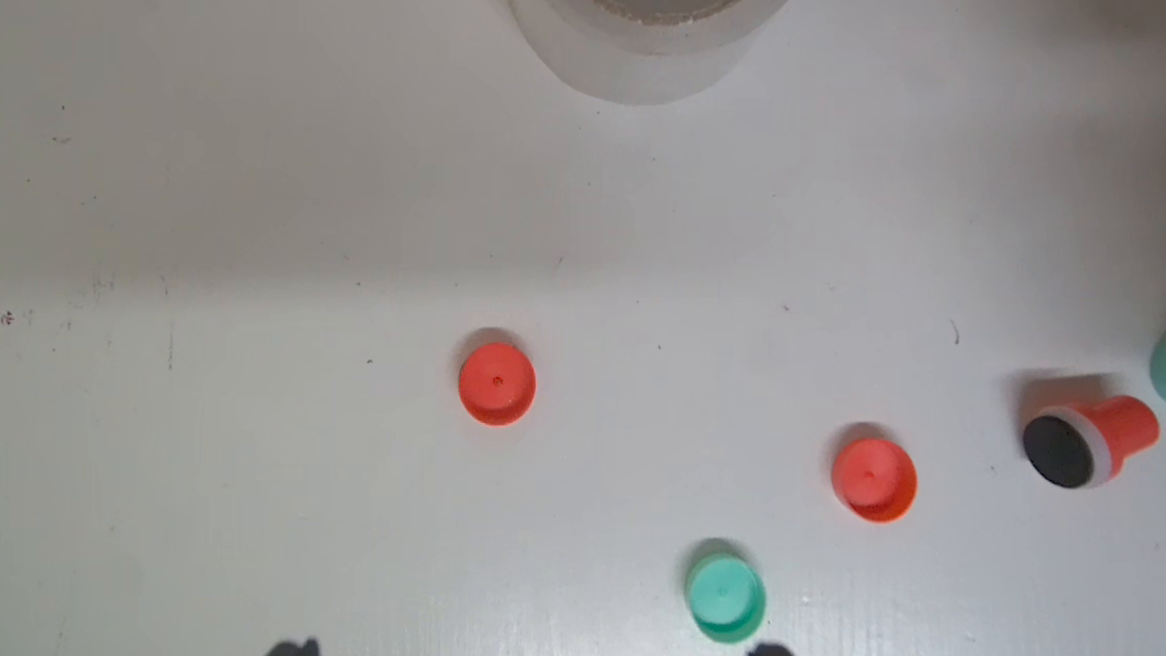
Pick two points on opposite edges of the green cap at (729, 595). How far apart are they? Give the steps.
Real size ≈ 2.6 cm
Endpoints: (692, 612), (761, 581)
Size in the image = √((761 − 692)² + (612 − 581)²) = 76 px
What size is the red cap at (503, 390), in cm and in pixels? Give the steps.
Real size ≈ 2.7 cm
Endpoints: (469, 355), (525, 412)
Size in the image = √((525 − 469)² + (412 − 355)²) = 80 px
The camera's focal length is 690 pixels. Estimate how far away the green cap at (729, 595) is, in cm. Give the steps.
Depth = focal length × real size ÷ size in the image = 690 × 2.6 ÷ 76 = 23.6 cm
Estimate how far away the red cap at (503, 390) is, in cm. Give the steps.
Depth = focal length × real size ÷ size in the image = 690 × 2.7 ÷ 80 = 23.3 cm
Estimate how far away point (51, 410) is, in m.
0.240
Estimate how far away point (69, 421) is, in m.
0.240
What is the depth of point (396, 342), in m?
0.243
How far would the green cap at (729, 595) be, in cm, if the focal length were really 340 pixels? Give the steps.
Depth = focal length × real size ÷ size in the image = 340 × 2.6 ÷ 76 = 11.6 cm
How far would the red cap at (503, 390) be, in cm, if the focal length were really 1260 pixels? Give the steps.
Depth = focal length × real size ÷ size in the image = 1260 × 2.7 ÷ 80 = 42.5 cm
